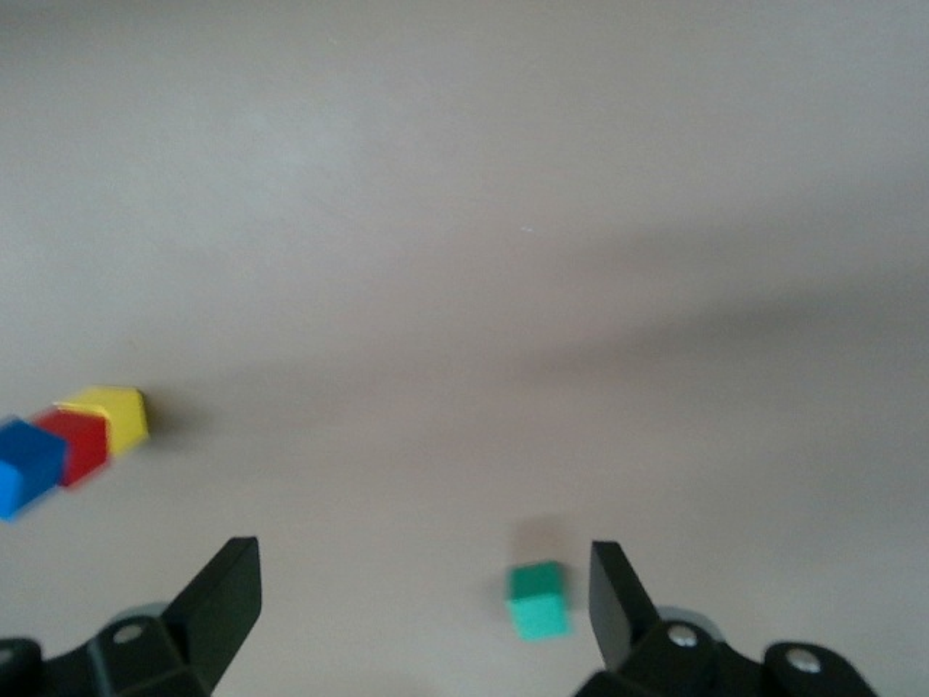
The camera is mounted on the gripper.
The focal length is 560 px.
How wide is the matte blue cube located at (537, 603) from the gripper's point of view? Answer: About 5.2 centimeters.
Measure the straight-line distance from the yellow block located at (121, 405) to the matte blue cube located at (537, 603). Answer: ~43.0 centimeters
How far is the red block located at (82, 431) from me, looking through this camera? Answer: 46.9 centimeters.
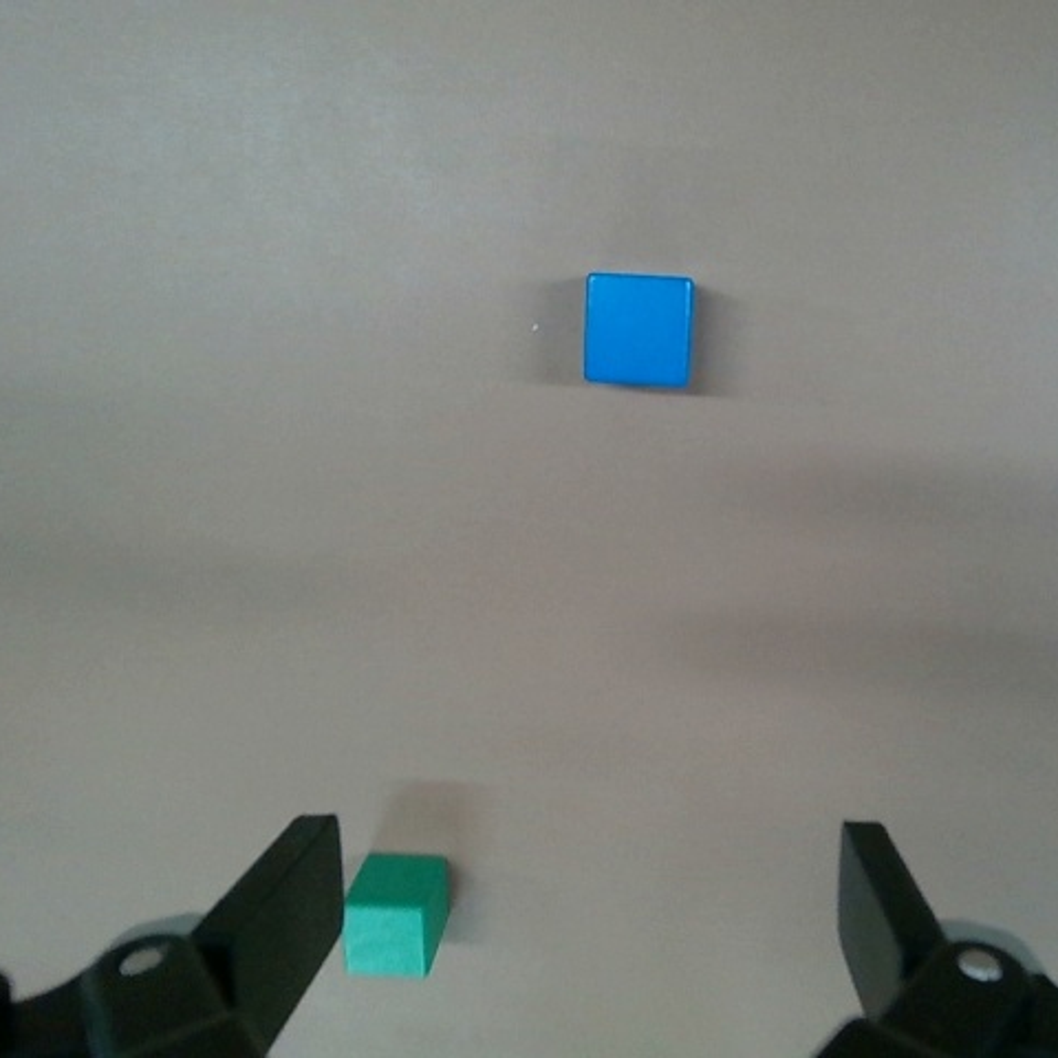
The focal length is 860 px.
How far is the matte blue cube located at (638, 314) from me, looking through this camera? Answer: 39.2 centimeters.
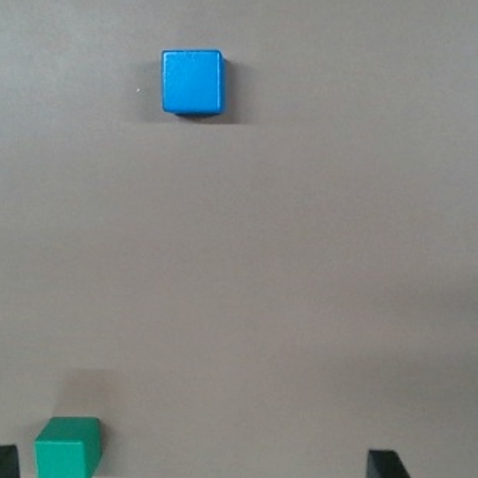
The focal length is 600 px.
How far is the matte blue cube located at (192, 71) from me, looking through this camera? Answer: 48.8 centimeters.
